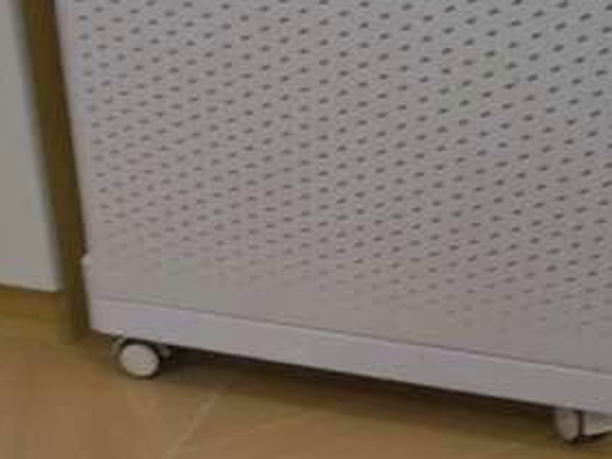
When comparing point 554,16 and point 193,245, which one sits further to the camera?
point 193,245

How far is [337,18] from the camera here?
71.2 cm

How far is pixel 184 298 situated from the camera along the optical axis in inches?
33.96

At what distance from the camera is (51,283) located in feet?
3.110

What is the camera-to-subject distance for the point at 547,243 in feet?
2.356

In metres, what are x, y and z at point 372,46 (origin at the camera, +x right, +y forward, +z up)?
(0.055, 0.710, 0.147)

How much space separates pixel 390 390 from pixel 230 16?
410 mm

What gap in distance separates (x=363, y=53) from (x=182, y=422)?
402mm

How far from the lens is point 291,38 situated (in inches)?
28.77

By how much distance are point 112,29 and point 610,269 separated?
479mm

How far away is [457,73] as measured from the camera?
69.4cm

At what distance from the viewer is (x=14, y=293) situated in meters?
0.995

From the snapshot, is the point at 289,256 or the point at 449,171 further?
the point at 289,256

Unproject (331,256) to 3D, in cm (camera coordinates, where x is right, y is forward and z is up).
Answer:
(2.4, 79.2, -2.6)

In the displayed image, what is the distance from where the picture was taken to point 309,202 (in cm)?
77.9

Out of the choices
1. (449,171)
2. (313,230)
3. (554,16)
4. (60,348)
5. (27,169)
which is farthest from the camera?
(60,348)

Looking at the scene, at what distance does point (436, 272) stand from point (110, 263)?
334 millimetres

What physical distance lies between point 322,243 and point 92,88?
0.837 ft

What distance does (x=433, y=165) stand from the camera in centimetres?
72.8

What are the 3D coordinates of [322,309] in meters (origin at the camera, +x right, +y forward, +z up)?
(0.016, 0.814, -0.076)

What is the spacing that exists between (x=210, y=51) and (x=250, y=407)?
0.355 meters

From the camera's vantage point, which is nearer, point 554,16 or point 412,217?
point 554,16

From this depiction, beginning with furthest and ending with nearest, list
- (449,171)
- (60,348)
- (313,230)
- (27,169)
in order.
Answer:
(60,348) → (27,169) → (313,230) → (449,171)
